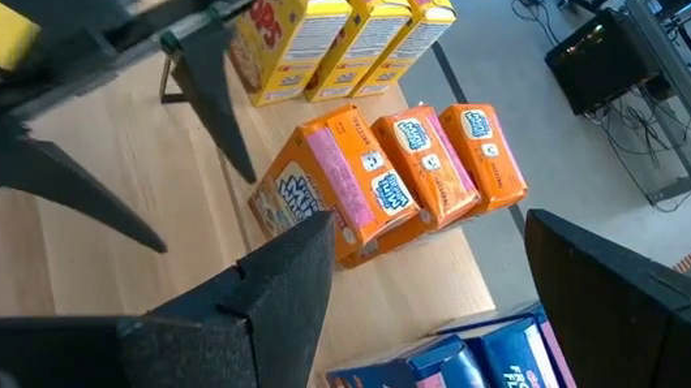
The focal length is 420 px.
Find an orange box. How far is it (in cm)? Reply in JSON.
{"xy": [330, 173], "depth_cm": 21.8}
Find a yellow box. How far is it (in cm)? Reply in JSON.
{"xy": [434, 16], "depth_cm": 32.8}
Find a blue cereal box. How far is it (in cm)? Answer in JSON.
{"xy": [432, 362], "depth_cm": 19.6}
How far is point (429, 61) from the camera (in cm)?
216.5
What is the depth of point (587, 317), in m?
0.078
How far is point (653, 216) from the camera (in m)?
2.635
